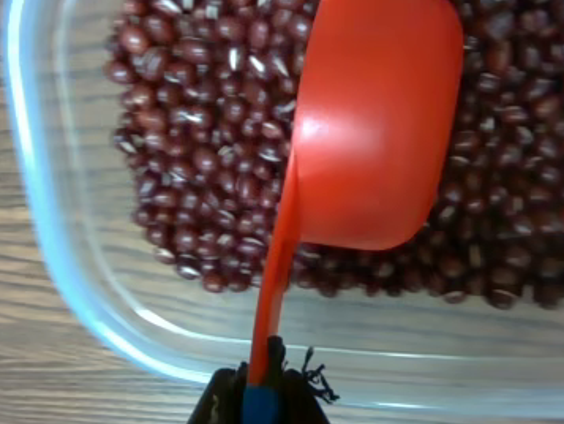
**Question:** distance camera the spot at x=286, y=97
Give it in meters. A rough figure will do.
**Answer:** It's 0.13 meters away.

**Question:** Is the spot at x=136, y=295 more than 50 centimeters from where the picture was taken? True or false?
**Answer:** False.

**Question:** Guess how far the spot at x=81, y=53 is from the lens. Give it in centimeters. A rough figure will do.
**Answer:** Estimated at 18 centimeters.

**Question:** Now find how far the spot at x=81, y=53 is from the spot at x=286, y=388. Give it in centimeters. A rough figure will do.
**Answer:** Estimated: 15 centimeters.

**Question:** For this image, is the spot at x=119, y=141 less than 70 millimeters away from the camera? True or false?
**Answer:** False.

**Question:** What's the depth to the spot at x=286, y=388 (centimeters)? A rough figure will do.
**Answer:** 8 centimeters.

